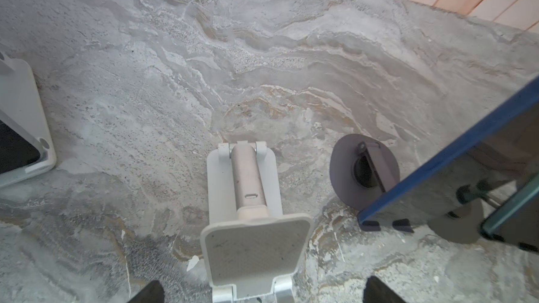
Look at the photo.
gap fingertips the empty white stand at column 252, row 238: 3 centimetres
